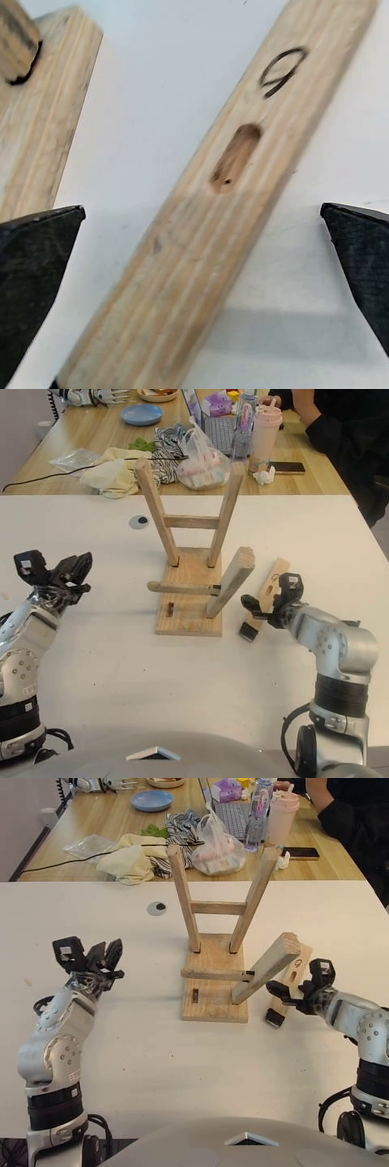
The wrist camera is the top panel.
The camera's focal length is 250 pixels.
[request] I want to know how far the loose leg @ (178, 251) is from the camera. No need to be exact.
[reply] 9 cm
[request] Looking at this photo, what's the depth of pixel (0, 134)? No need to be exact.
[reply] 15 cm
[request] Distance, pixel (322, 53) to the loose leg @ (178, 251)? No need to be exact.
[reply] 10 cm
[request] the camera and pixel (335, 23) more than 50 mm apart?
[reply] yes
